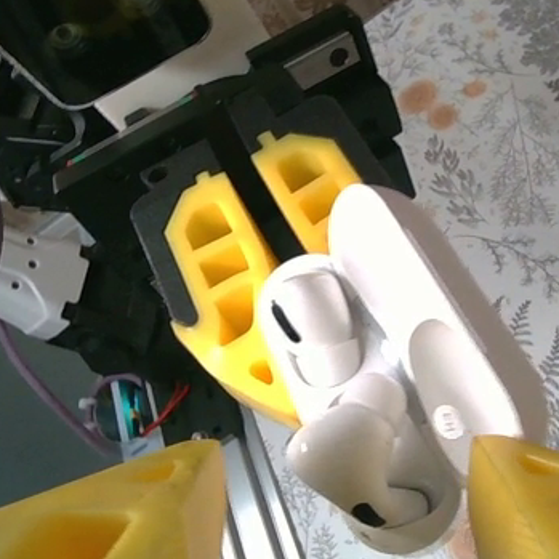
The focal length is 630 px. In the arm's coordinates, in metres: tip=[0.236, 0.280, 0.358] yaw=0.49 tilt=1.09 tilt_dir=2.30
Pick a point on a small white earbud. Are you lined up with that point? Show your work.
Small white earbud: pixel (340, 454)
Spot straight below the gripper: (408, 499)
Offset right in the picture ≈ -0.007 m
Offset up in the picture ≈ 0.006 m
Picture right, in the arm's axes = (cos(yaw), sin(yaw)) = (cos(0.49), sin(0.49)) = (0.882, 0.471)
Picture up, in the arm's axes = (-sin(yaw), cos(yaw)) = (-0.471, 0.882)
Move = offset right * picture right + offset up * picture up = -0.007 * (0.882, 0.471) + 0.006 * (-0.471, 0.882) = (-0.009, 0.002) m
New position = tip + move = (0.236, 0.280) + (-0.009, 0.002) = (0.227, 0.282) m
Length of the move = sqrt((-0.009)^2 + 0.002^2) = 0.009 m
Lined up (within 0.02 m)? 0.009 < 0.02, so yes
